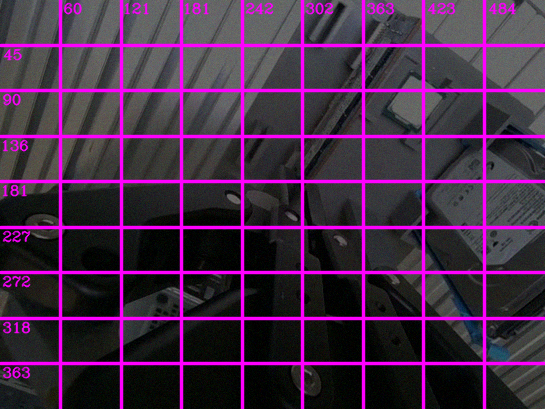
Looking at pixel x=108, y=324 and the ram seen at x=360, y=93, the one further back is the ram seen at x=360, y=93.
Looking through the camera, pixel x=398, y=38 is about 13 cm away.
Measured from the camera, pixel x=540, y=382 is 49 cm away.
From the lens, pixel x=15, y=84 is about 31 cm away.
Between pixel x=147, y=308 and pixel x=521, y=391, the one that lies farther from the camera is pixel x=521, y=391.
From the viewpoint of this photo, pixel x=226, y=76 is 31 cm away.
